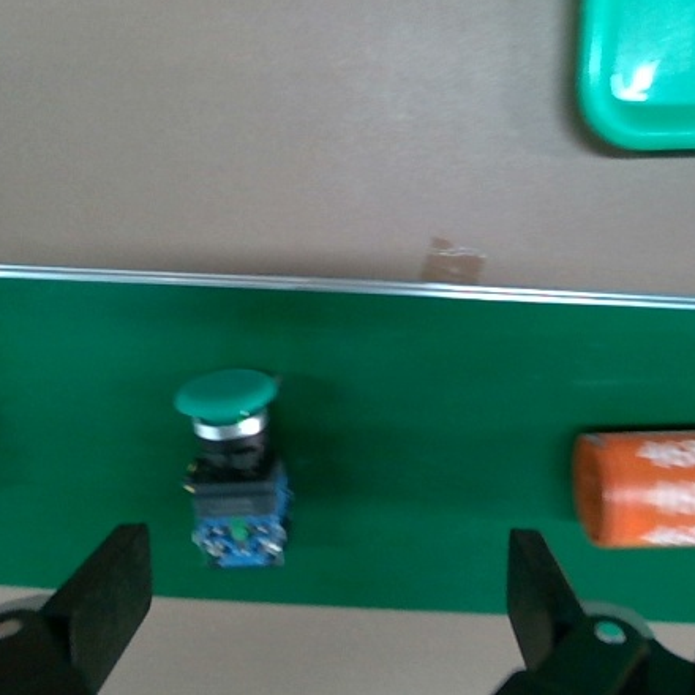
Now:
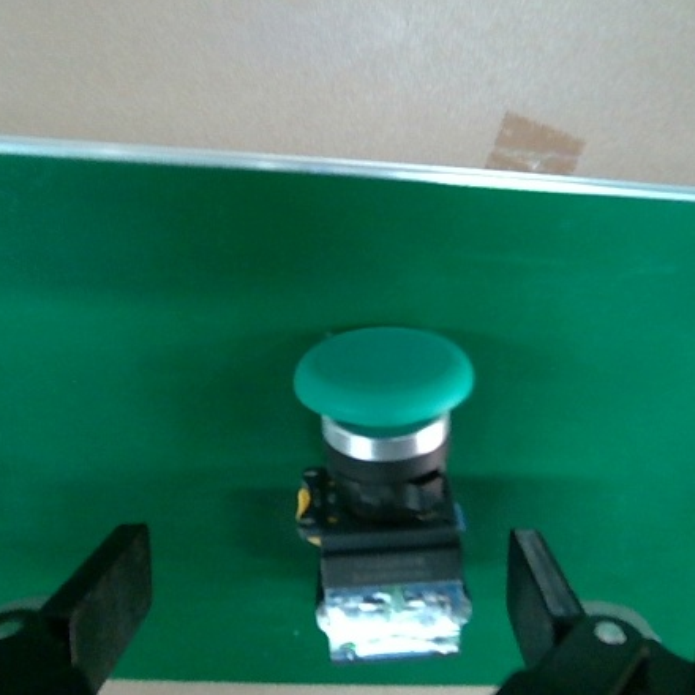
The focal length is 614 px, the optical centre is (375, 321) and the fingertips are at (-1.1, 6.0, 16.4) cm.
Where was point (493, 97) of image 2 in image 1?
[422, 227]
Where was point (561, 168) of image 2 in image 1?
[471, 273]
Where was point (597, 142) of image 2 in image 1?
[494, 257]
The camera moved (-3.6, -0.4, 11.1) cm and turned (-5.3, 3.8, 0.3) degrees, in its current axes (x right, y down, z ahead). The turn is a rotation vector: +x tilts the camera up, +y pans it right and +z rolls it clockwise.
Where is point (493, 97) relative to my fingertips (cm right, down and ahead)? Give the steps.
Same point in image 1: (422, 227)
Lens distortion: small
With the camera's turn undone = (422, 227) rotated by (5.3, -3.8, -0.3) degrees = (381, 168)
Disparity in x = 381 − 493 = -112 px
Pixels from centre = 381 − 375 = 6 px
Depth = (focal length × move right − pixels from centre × move ahead) ÷ disparity = (614 × (-3.6) − 6 × 11.1) ÷ (-112) = (-2210.4 − 66.6) ÷ (-112) = -2277 ÷ (-112) = 20.3 cm
Right of the camera = (x − centre x) × depth ÷ focal length = (493 − 375) × 20.3 ÷ 614 = 3.9 cm
Down from the camera = (y − centre y) × depth ÷ focal length = (97 − 321) × 20.3 ÷ 614 = -7.4 cm
Offset = (right, down, depth) − fingertips = (3.9, -7.4, 20.3) − (-1.1, 6.0, 16.4) = (5.0, -13.4, 3.9) cm
Would closing now pinch that exact spot? no
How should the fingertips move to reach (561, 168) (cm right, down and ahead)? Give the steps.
Same point in image 1: (471, 273)
Lens distortion: small
With the camera's turn undone = (471, 273) rotated by (5.3, -3.8, -0.3) degrees = (430, 215)
Disparity in x = 430 − 561 = -131 px
Pixels from centre = 430 − 375 = 55 px
Depth = (focal length × move right − pixels from centre × move ahead) ÷ disparity = (614 × (-3.6) − 55 × 11.1) ÷ (-131) = (-2210.4 − 610.5) ÷ (-131) = -2820.9 ÷ (-131) = 21.5 cm
Right of the camera = (x − centre x) × depth ÷ focal length = (561 − 375) × 21.5 ÷ 614 = 6.5 cm
Down from the camera = (y − centre y) × depth ÷ focal length = (168 − 321) × 21.5 ÷ 614 = -5.4 cm
Offset = (right, down, depth) − fingertips = (6.5, -5.4, 21.5) − (-1.1, 6.0, 16.4) = (7.6, -11.4, 5.1) cm
Would closing now pinch that exact spot? no
